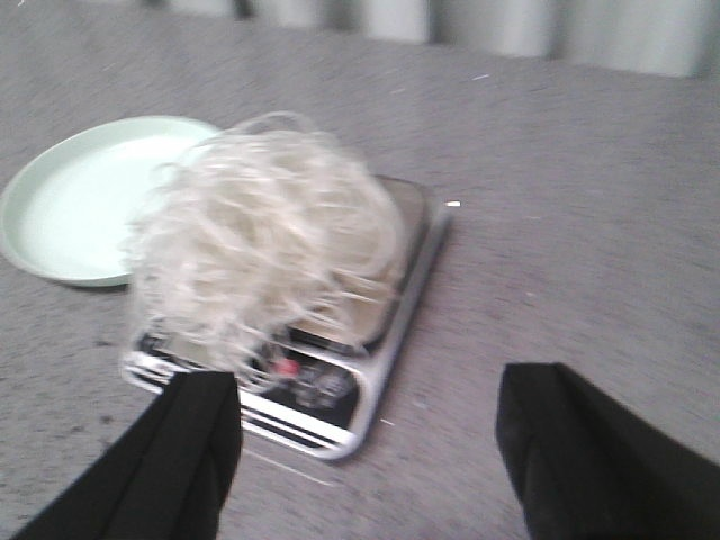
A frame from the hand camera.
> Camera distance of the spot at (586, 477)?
I'd say 7.9 cm.
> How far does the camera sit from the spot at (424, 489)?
Around 29.3 cm.
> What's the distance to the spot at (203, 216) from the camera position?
The camera is 29.8 cm from the spot at (203, 216).
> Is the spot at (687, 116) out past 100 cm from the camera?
no
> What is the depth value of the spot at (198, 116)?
The spot at (198, 116) sits about 52.4 cm away.
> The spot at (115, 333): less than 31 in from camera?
yes
